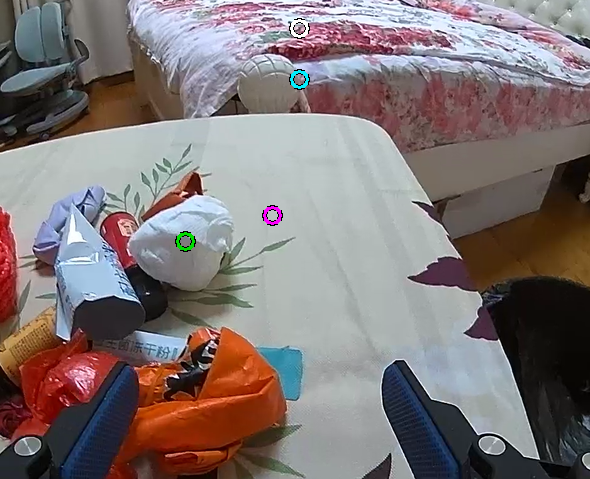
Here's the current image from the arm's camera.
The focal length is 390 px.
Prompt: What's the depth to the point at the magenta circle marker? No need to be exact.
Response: 25 centimeters.

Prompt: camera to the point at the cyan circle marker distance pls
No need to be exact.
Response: 54 centimeters.

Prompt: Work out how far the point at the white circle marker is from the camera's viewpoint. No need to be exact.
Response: 66 centimeters.

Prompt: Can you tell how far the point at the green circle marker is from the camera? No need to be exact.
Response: 17 centimeters.

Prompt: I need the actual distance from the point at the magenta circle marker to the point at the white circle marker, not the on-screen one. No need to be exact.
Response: 57 centimeters.

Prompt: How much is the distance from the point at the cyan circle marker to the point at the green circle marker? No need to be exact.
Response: 44 centimeters.

